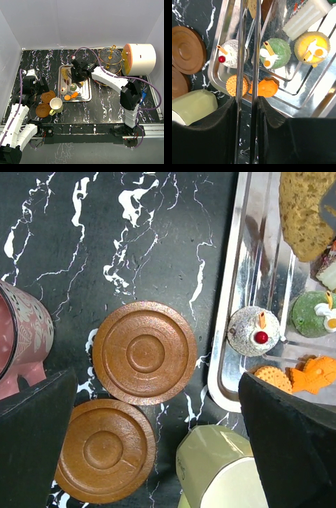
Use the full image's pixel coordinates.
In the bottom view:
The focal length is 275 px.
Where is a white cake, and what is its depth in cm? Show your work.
Location: (254, 330)
Endpoints: (227, 331), (279, 331)
Span in pixels = 279 - 227 = 52 px
True span: about 5.4 cm
Depth = focal length * true span / span in pixels = 275 * 5.4 / 52 = 28.6 cm
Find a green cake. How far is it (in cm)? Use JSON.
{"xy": [317, 313], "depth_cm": 29.4}
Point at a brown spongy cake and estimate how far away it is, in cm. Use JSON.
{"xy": [306, 210], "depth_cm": 25.3}
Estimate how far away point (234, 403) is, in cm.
30.5
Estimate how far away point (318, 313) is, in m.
0.293
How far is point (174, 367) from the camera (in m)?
0.292
